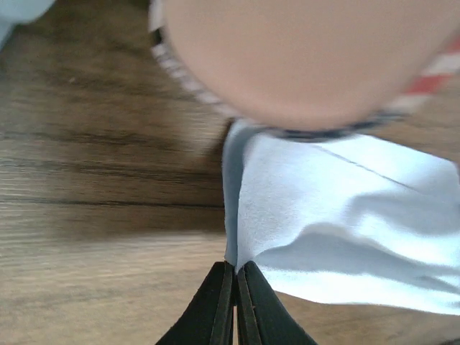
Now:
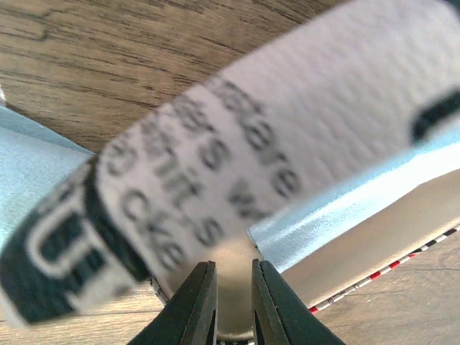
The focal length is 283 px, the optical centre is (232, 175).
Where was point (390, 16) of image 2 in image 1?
out of view
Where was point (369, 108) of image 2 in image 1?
out of view
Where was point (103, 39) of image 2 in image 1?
out of view
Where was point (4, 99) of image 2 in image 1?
out of view
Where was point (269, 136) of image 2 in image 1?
out of view
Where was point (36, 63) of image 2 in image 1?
out of view
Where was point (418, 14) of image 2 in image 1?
out of view
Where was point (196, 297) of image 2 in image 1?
on the gripper
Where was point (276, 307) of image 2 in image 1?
on the gripper
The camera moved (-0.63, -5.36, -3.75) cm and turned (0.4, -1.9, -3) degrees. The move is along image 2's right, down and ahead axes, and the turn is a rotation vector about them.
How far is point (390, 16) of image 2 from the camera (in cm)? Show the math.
Match in image 1: out of view, so can't triangulate
Estimated depth ≈ 7.6 cm
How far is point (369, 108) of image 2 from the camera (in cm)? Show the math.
Match in image 1: out of view, so can't triangulate
Estimated depth ≈ 8.0 cm
